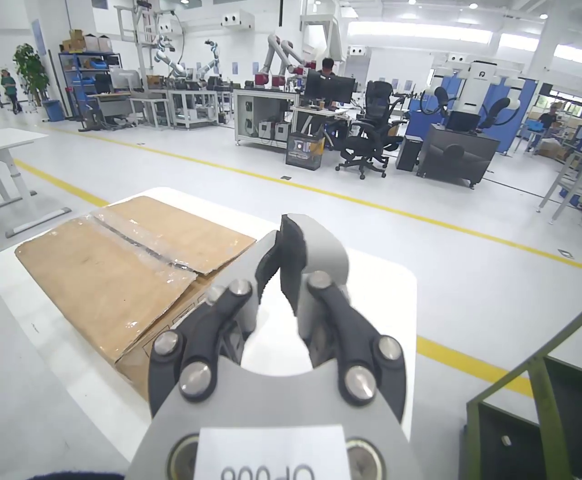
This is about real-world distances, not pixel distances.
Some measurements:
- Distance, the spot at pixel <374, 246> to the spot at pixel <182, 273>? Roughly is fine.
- 1.7 m
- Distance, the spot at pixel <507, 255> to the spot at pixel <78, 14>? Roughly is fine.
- 7.2 m
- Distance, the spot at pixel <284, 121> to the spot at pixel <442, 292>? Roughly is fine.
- 3.2 m
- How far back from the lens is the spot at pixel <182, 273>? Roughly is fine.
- That's 0.3 m.
